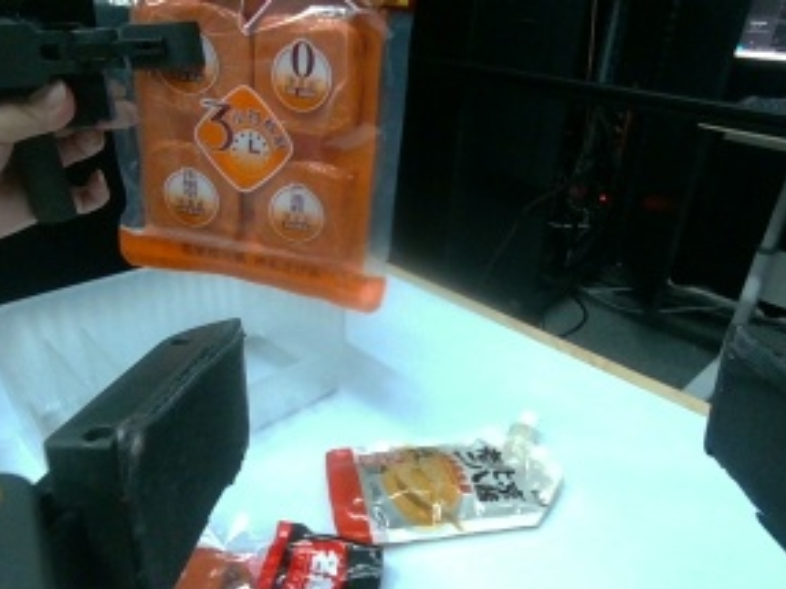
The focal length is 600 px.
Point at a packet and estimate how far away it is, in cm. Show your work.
Position in the image: (428, 491)
Endpoints: (333, 505), (557, 466)
Size in the image = √((557 - 333)² + (505 - 466)²) = 227 px
Real size ≈ 16.1 cm
Depth = focal length × real size / size in the image = 600 × 16.1 / 227 = 42.6 cm
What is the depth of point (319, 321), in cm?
51.0
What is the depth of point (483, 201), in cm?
162.0
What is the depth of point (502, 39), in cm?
148.2
